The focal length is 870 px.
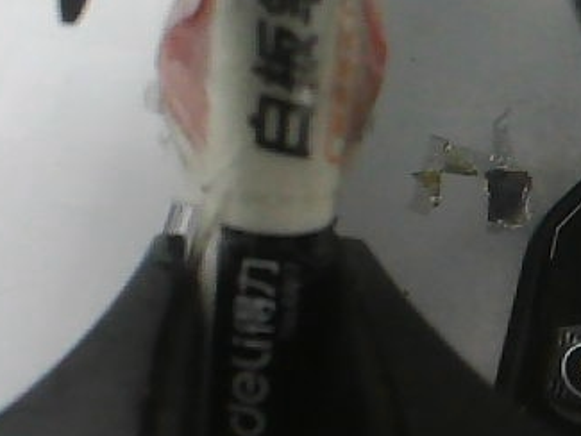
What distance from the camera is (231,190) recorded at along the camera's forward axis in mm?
99

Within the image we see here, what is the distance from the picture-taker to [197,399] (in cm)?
10.7

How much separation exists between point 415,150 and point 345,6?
110.1 cm

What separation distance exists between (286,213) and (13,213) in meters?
0.270

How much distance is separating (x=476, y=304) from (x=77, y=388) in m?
1.053

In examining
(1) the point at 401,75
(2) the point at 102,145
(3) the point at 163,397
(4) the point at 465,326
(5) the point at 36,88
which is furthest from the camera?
(1) the point at 401,75

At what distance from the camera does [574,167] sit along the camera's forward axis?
1153 mm

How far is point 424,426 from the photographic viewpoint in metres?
0.076

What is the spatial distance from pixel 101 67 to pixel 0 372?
0.130 meters

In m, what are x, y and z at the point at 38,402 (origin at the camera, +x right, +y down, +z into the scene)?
(-0.022, 0.016, 0.080)

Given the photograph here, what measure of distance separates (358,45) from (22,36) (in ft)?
0.904

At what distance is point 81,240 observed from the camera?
0.373 m

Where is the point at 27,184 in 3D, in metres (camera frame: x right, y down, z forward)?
(-0.105, -0.013, 0.351)

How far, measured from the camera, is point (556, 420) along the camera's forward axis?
0.918 metres

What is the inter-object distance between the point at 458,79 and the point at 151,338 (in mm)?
1159

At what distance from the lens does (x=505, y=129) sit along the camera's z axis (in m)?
1.181

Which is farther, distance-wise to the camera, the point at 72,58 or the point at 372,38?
the point at 72,58

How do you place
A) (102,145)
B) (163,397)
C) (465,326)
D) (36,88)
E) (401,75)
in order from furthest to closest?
1. (401,75)
2. (465,326)
3. (102,145)
4. (36,88)
5. (163,397)

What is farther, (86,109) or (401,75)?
(401,75)

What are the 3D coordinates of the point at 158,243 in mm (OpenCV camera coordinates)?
(-18, 3, 121)

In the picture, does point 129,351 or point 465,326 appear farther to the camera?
point 465,326

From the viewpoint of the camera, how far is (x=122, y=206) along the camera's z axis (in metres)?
0.388

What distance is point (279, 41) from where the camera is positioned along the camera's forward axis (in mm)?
92
